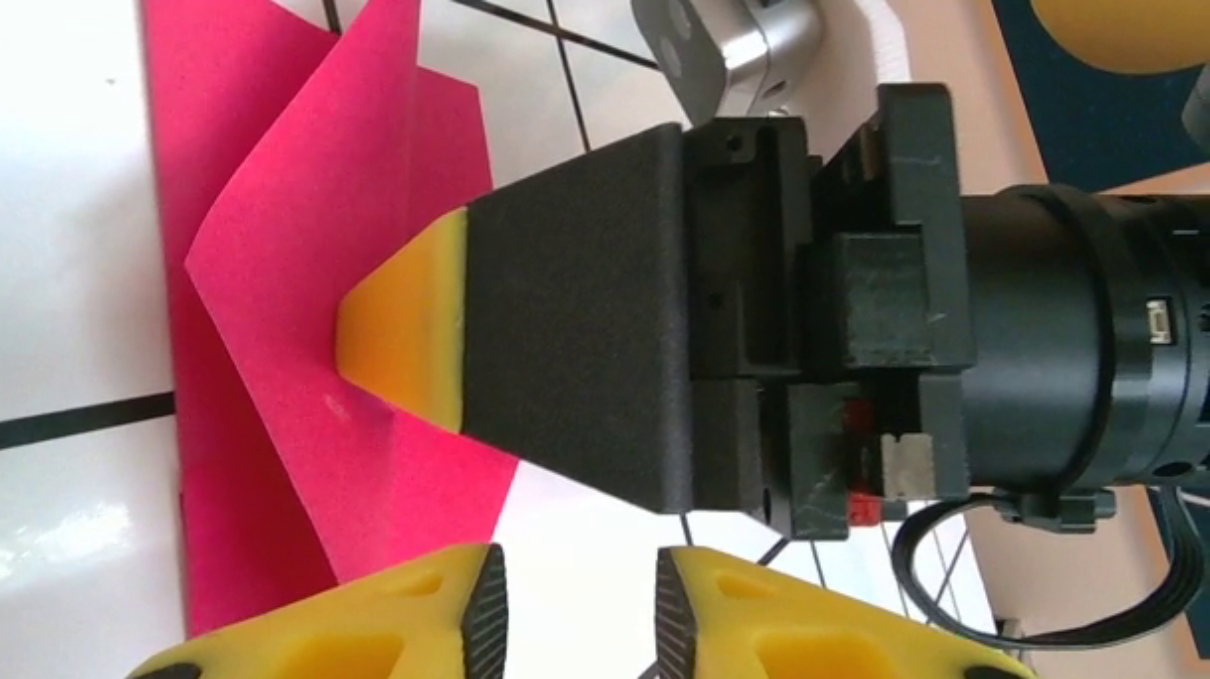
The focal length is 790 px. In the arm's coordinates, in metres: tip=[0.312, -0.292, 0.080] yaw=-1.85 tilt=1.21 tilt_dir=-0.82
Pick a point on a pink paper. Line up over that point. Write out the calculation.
Pink paper: pixel (372, 151)
Spot straight below the gripper: (240, 611)
Error right in the picture: about 0.005 m
Error up in the picture: about 0.093 m
Picture right, in the arm's axes = (cos(yaw), sin(yaw)) = (cos(-1.85), sin(-1.85)) = (-0.276, -0.961)
Picture up, in the arm's axes = (-sin(yaw), cos(yaw)) = (0.961, -0.276)
Move = error right * picture right + error up * picture up = 0.005 * (-0.276, -0.961) + 0.093 * (0.961, -0.276) = (0.088, -0.030) m
Target = tip + move = (0.312, -0.292) + (0.088, -0.030) = (0.400, -0.322) m
Length of the move = sqrt(0.088^2 + (-0.030)^2) = 0.093 m
Lined up before the move (within 0.02 m)? 0.093 >= 0.02, so no
